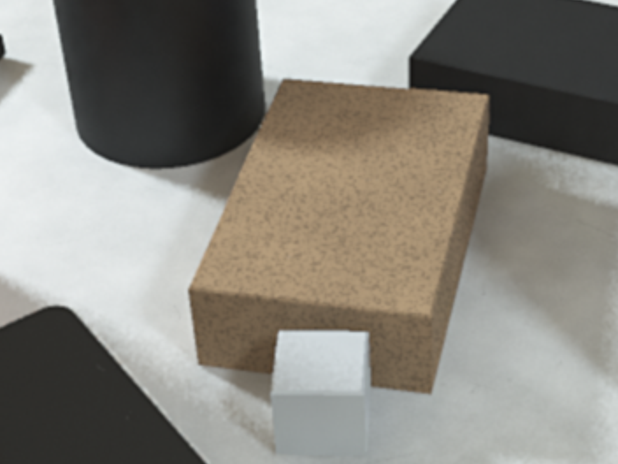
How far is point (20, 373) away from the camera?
52.2 centimetres

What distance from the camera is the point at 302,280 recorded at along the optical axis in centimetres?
51.0

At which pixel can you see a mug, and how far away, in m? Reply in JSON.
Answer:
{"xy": [157, 39], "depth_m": 0.588}

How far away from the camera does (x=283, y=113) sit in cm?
58.9

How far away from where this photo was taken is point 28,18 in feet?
2.389

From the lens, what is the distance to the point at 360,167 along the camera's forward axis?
55.8 centimetres

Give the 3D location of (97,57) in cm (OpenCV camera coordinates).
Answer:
(-8.3, -6.8, 60.0)

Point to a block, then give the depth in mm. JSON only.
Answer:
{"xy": [322, 392], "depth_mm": 477}

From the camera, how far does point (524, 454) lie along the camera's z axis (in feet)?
1.613

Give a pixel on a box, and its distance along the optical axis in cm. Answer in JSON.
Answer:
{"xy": [573, 67], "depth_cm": 61.3}

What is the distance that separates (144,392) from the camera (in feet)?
1.678

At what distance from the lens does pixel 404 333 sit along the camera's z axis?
19.66 inches

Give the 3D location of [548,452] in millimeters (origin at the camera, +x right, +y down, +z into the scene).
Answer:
(78, 72, 492)
